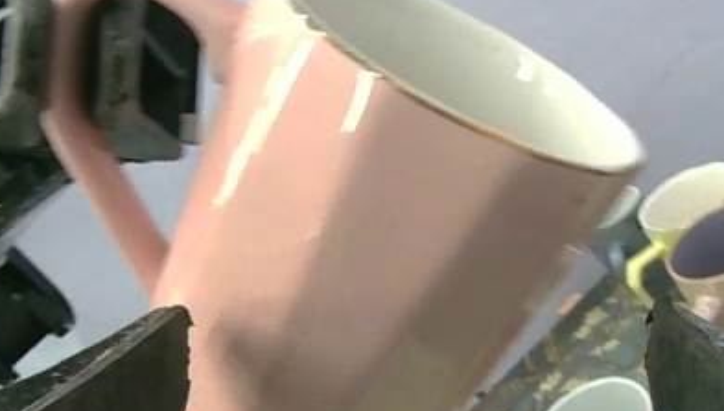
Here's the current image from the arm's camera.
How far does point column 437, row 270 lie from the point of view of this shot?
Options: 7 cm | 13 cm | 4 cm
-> 13 cm
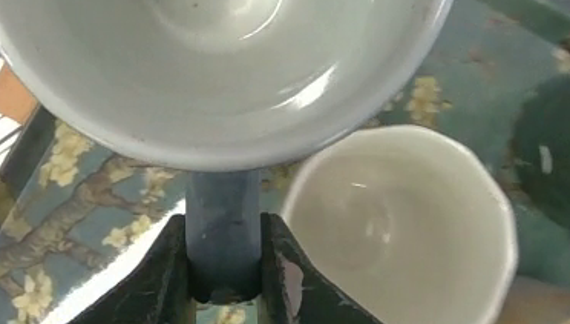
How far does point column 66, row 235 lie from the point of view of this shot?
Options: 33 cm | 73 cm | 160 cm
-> 33 cm
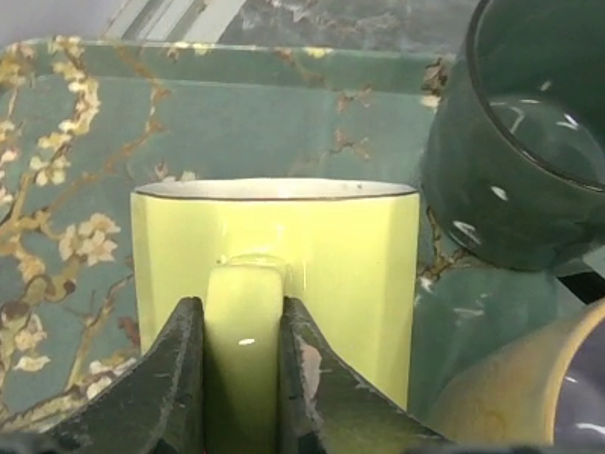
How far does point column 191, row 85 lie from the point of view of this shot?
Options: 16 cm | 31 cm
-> 31 cm
